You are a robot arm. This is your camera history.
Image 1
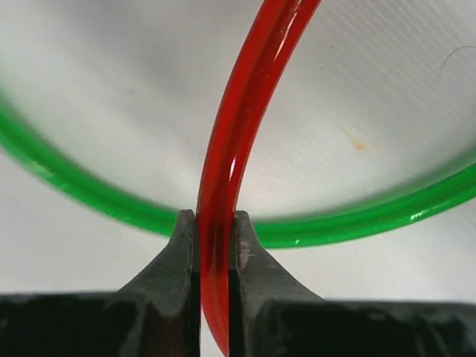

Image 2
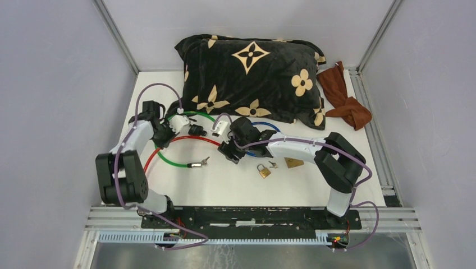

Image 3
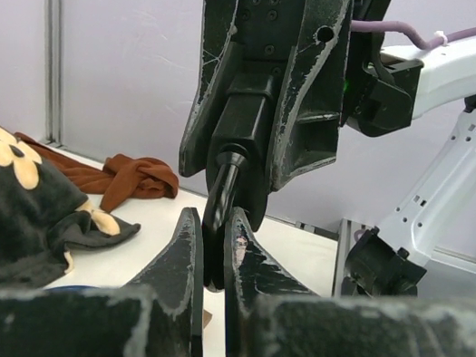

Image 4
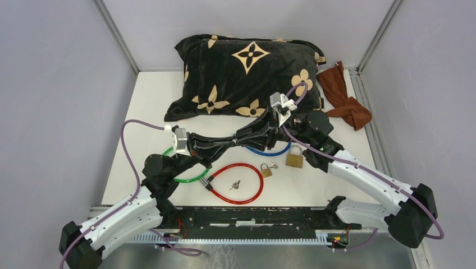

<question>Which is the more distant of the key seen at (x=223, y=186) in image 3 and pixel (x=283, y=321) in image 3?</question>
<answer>the key seen at (x=223, y=186) in image 3</answer>
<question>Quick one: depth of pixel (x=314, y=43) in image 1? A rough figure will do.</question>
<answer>150 millimeters</answer>
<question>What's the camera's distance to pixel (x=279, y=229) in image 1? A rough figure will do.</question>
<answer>197 millimeters</answer>
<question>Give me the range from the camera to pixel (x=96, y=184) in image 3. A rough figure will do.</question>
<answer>747 millimeters</answer>
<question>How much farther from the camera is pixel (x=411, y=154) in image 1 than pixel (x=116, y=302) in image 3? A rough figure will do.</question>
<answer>137 millimeters</answer>
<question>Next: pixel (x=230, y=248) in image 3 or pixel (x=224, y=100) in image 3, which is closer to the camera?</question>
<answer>pixel (x=230, y=248) in image 3</answer>
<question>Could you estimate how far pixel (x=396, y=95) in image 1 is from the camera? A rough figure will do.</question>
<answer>158 millimeters</answer>
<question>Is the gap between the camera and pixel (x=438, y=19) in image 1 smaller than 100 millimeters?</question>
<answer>no</answer>
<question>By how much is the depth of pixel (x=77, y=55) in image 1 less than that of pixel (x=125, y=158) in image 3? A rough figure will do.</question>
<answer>609 millimeters</answer>
